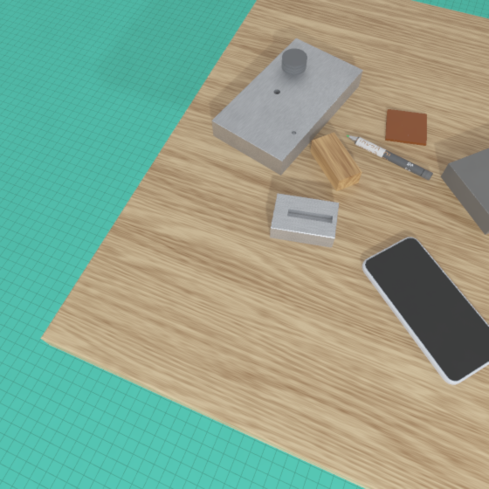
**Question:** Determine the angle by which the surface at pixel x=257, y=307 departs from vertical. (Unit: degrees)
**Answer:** 90°

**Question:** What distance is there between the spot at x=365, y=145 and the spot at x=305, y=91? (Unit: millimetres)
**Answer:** 107 millimeters

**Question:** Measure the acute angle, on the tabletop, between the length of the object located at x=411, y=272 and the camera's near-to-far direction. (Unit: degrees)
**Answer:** 27°

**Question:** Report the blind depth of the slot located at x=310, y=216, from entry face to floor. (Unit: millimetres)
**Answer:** 8 millimeters

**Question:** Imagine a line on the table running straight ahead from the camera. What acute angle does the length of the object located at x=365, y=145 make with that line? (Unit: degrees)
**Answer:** 53°

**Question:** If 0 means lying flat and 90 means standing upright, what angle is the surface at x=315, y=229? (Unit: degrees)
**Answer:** 0°

